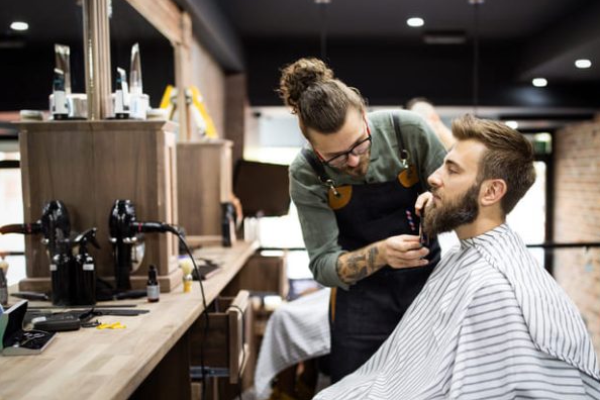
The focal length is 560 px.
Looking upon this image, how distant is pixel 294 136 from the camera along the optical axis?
7.86 metres

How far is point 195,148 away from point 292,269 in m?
1.71

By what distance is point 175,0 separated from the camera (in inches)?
122

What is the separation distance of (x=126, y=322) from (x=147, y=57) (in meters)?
1.55

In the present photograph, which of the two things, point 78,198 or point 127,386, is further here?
point 78,198

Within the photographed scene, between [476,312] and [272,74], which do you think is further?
[272,74]

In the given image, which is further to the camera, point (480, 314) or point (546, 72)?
point (546, 72)

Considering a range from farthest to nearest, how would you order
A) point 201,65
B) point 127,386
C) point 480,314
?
point 201,65, point 480,314, point 127,386

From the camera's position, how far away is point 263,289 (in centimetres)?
358

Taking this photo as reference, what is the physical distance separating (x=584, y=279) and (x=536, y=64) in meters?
2.35

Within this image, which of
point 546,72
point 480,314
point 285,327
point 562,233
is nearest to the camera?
point 480,314

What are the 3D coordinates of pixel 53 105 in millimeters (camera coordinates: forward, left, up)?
(1854, 800, 306)

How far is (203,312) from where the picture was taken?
6.10 feet

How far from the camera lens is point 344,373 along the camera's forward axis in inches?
76.6

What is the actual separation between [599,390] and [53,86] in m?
1.79

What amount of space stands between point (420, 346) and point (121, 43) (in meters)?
1.65

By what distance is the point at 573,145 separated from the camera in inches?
256

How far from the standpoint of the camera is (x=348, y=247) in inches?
78.0

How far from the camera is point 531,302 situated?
4.32ft

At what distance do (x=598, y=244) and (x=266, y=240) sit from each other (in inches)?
163

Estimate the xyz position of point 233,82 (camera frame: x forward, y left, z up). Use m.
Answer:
(5.29, 0.62, 1.10)

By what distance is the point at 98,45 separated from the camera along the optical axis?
2.03 m

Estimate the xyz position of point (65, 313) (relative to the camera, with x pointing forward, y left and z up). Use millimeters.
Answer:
(1553, 637, -309)
